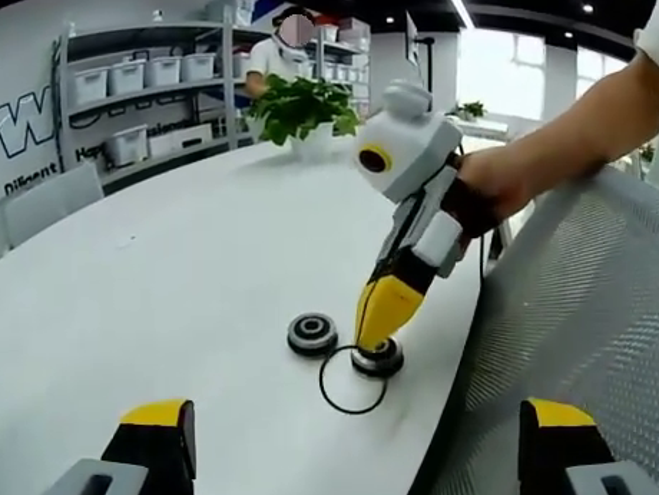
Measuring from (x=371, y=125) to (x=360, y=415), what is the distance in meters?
0.210

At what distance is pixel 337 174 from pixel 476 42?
5422mm

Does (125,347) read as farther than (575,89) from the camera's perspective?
No

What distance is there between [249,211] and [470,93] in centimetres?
542.5

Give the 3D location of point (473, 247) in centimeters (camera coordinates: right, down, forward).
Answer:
(20.7, -0.2, 40.4)

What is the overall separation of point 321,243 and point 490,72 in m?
5.598

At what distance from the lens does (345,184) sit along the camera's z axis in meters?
0.705

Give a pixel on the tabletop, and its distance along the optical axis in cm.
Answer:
(133,277), 38.5 cm

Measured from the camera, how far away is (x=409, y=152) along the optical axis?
0.659ft

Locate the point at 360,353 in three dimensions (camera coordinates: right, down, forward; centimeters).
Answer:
(2.3, 8.2, 22.5)

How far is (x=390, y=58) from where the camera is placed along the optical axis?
4.770 m

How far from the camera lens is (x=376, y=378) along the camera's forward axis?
222 millimetres

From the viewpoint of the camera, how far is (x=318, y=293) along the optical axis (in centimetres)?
33.0

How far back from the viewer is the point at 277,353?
0.830ft

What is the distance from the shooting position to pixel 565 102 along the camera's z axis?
142.27 inches

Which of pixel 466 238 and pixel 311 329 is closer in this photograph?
pixel 466 238

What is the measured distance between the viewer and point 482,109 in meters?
3.854
